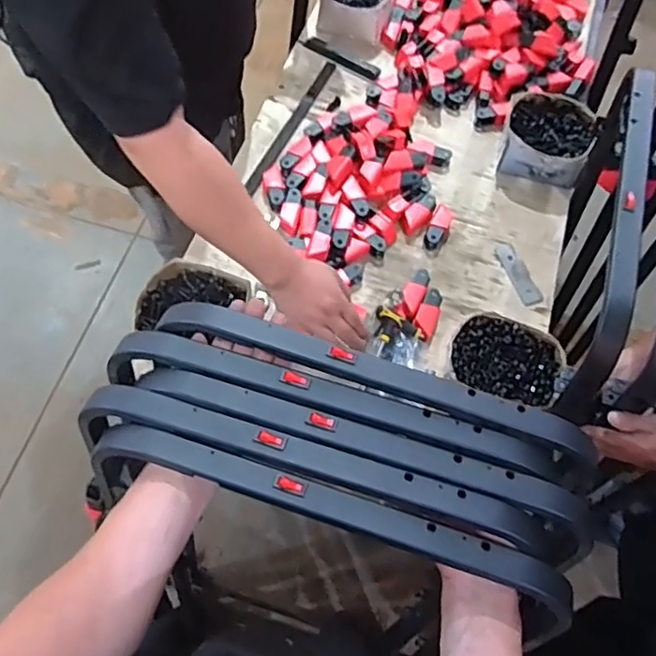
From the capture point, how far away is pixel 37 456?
1578 mm

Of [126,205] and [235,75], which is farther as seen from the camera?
[126,205]

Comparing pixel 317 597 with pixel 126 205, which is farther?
pixel 126 205

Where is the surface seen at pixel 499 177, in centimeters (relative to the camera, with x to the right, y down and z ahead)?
(31.9, -28.1, 110.5)

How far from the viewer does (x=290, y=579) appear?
4.804ft

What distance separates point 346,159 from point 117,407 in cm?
63.3

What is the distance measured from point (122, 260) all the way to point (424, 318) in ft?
3.955

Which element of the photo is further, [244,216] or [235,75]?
[235,75]

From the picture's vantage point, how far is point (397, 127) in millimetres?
1096

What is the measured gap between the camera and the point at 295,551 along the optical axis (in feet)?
4.904

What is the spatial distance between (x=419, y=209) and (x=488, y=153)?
0.216 m

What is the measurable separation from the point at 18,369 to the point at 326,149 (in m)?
1.130

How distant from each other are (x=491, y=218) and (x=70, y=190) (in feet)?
4.950

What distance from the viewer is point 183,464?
55.1cm

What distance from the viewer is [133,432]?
22.48 inches

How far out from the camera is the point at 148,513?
533 mm

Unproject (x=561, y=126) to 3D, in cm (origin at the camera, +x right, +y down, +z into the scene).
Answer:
(42.7, -36.7, 108.1)

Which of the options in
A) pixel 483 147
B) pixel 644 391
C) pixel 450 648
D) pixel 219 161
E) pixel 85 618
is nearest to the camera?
pixel 85 618

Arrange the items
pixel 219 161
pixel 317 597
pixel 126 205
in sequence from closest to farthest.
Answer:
pixel 219 161, pixel 317 597, pixel 126 205

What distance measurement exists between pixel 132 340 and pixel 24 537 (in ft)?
4.051

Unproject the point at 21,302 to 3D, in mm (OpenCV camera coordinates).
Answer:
(-909, -76, 1754)

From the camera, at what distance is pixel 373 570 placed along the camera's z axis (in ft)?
5.162

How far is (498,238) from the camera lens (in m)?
1.050
